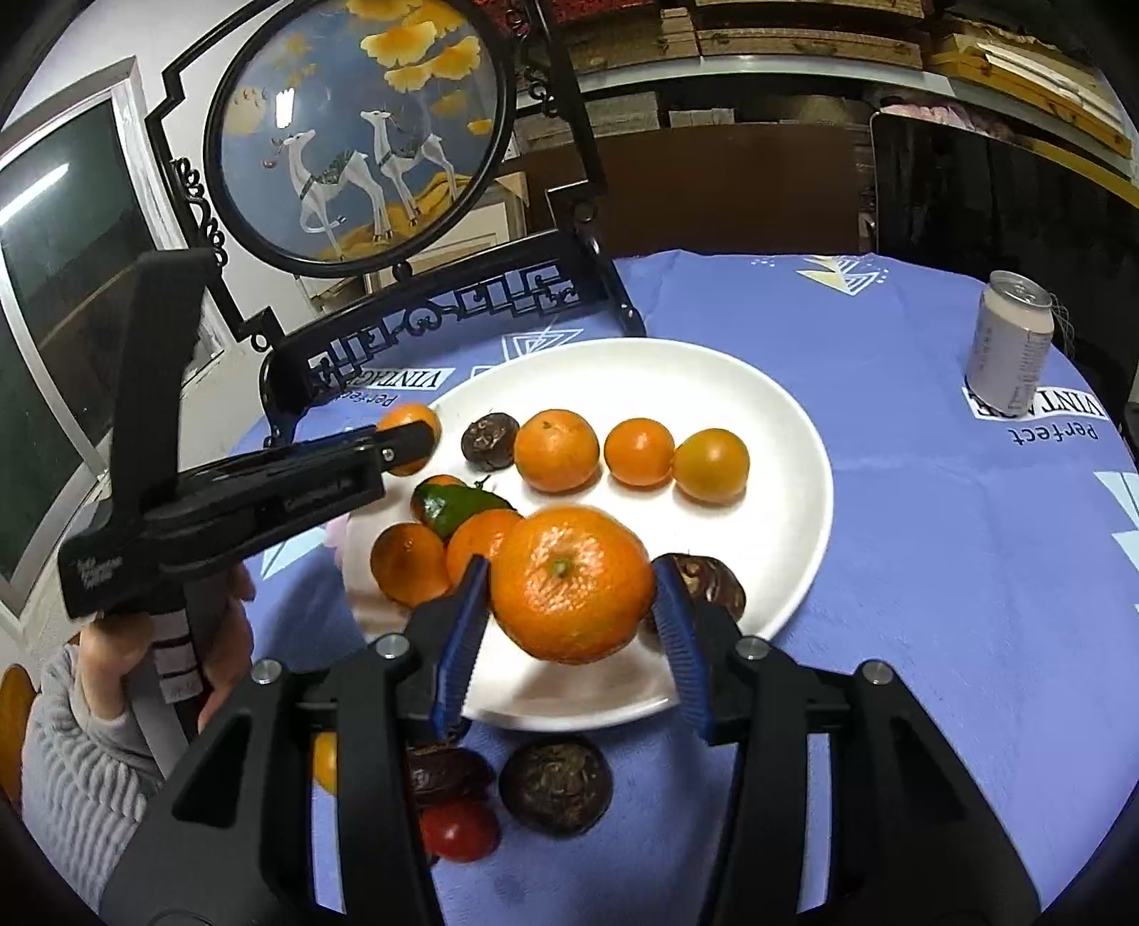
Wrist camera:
In reality, the orange at (571, 573) is 1.6in wide.
Measured in 3D, the distance from the orange at (571, 573) to the white oval plate at (773, 538) is 4.8in.
The distance from the camera to the orange at (571, 573) is 4.1in.
